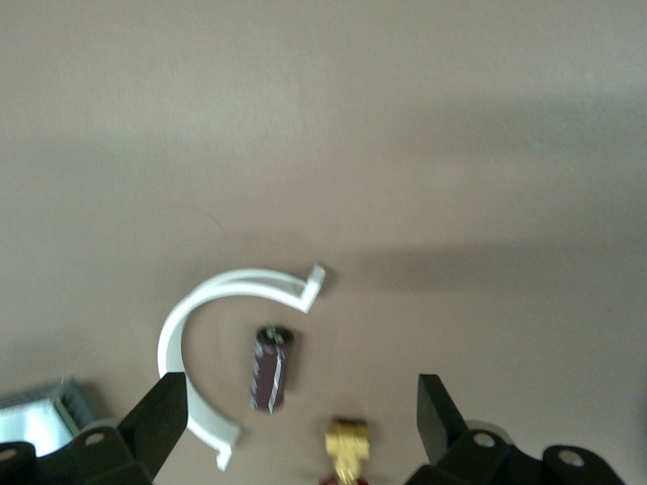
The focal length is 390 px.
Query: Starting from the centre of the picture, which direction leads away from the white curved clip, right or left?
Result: right
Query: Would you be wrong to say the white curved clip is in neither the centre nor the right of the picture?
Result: no
